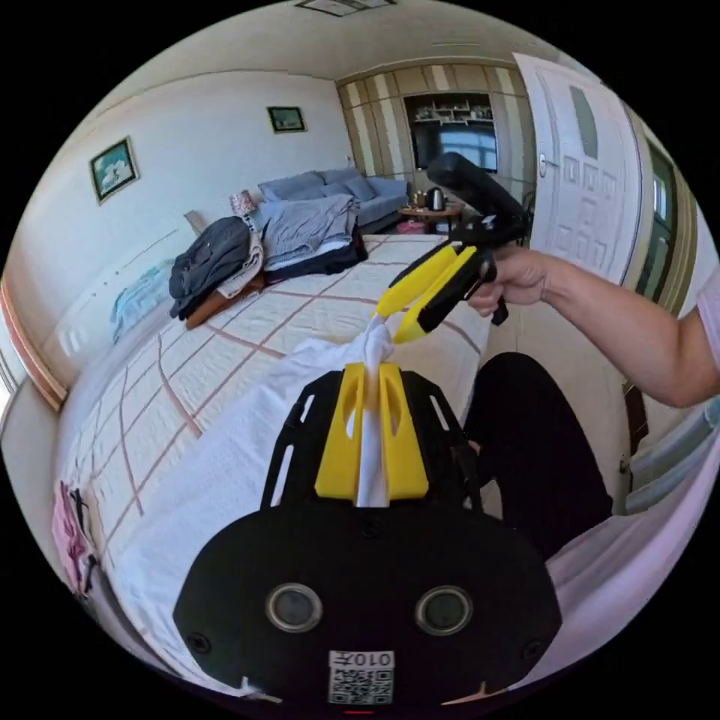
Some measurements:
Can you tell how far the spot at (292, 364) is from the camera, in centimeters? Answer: ~37.9 centimeters.
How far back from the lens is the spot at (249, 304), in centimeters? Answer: ~65.0 centimeters.
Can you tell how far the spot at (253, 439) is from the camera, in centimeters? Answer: ~27.7 centimeters.
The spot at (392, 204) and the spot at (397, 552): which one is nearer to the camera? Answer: The spot at (397, 552).
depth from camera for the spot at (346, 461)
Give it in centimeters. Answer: ~7.1 centimeters.
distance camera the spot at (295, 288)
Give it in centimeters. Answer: ~64.3 centimeters.
